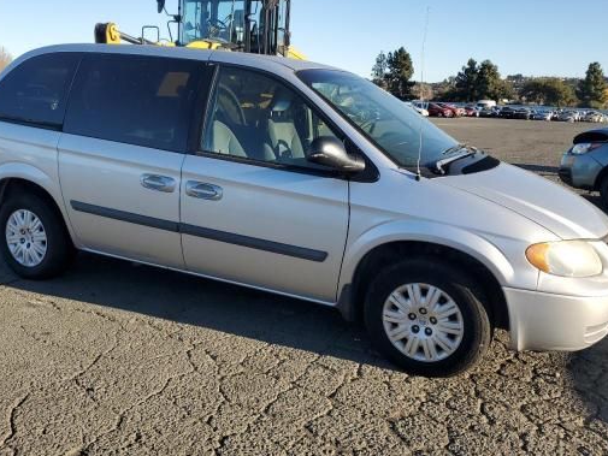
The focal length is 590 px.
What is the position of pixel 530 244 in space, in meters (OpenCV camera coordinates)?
(1.19, 0.09, 3.16)

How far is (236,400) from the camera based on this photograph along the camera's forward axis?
3.12m

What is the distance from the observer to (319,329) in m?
4.08

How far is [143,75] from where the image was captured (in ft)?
14.0

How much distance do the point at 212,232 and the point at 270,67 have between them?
3.82 ft

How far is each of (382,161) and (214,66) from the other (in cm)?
141

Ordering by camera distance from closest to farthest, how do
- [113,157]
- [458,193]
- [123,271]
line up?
[458,193], [113,157], [123,271]

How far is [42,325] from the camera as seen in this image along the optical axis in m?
3.93

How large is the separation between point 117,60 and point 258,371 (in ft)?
8.38

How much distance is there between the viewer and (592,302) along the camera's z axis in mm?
3176

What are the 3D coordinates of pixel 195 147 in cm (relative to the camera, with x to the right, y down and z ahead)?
(-72, -54, 395)

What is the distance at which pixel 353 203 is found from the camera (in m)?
3.49

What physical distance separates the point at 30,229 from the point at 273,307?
2.04 meters

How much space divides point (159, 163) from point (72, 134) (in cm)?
87

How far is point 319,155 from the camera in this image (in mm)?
3439

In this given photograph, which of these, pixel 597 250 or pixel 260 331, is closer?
pixel 597 250

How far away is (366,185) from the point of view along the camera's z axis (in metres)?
3.48

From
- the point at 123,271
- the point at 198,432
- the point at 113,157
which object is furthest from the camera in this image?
the point at 123,271

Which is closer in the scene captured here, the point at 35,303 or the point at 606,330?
the point at 606,330

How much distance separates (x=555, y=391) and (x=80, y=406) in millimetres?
2574

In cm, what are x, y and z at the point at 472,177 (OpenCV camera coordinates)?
(103, -31, 366)

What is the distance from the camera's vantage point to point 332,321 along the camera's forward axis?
13.8 ft

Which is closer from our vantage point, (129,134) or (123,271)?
(129,134)
